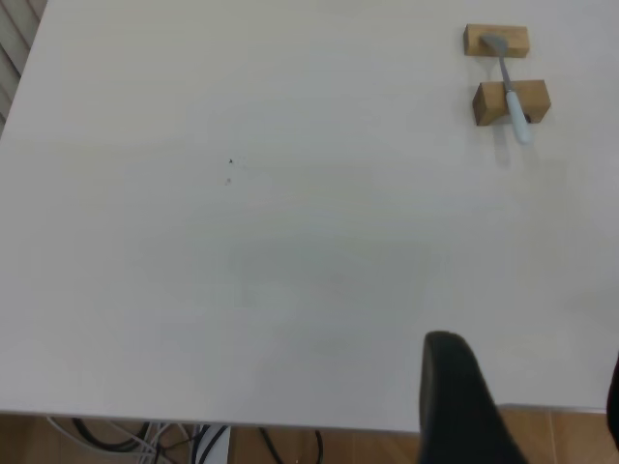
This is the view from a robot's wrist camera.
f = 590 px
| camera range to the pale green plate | Not in view. |
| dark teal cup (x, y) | Dark teal cup not found. |
| depth of the spot at pixel (380, 372) | 47.3cm. |
| lens-to-spoon distance | 53.6cm. |
| range to the spot at pixel (329, 20) | 63.7cm. |
